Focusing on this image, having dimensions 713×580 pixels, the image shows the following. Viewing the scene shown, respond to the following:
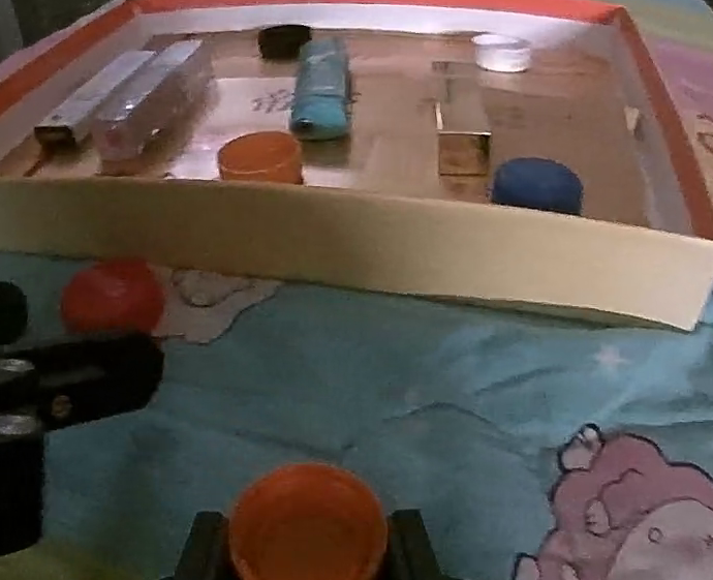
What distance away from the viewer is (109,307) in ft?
0.555

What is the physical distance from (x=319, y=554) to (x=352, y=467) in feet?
0.097

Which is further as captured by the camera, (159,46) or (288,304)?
(159,46)

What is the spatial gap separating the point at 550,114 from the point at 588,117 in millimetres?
17

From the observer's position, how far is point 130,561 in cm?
12.1

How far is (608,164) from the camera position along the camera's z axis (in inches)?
8.99

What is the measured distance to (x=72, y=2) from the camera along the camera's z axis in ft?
5.979

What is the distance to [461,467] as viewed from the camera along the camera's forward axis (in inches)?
5.35

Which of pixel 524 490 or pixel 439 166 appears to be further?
pixel 439 166

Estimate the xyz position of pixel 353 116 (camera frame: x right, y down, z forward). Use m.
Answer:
(0.000, -0.073, 0.261)

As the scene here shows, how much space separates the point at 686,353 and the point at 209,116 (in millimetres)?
212

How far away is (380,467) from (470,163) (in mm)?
125

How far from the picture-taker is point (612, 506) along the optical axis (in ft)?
0.415

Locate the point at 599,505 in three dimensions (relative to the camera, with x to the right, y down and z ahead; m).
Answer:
(0.054, 0.045, 0.127)

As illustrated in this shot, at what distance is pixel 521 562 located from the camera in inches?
4.64

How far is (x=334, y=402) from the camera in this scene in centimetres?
15.1

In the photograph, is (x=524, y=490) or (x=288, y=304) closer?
(x=524, y=490)
